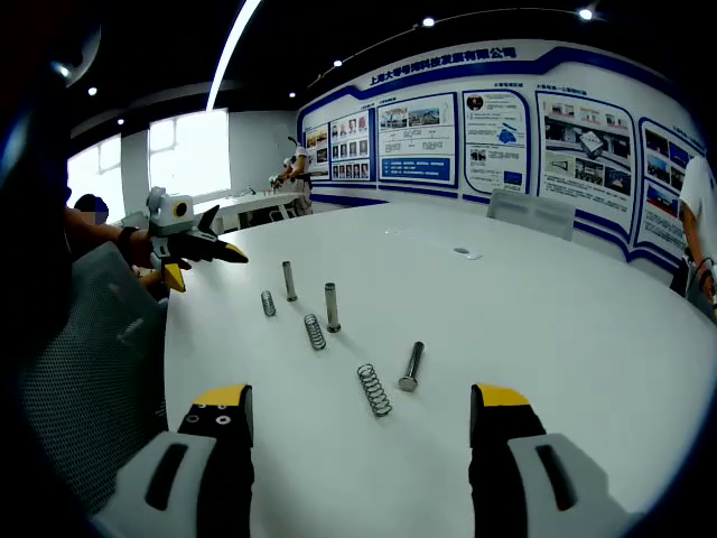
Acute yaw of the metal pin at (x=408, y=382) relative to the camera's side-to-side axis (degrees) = 65
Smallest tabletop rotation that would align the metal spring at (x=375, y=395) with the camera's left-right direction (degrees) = 75
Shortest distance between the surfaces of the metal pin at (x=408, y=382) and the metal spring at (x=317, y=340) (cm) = 9.0
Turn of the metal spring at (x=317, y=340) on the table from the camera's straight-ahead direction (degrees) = 23
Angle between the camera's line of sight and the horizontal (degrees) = 23
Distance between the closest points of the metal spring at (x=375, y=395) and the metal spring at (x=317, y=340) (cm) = 5.0
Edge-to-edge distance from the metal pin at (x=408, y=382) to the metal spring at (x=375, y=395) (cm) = 1.5
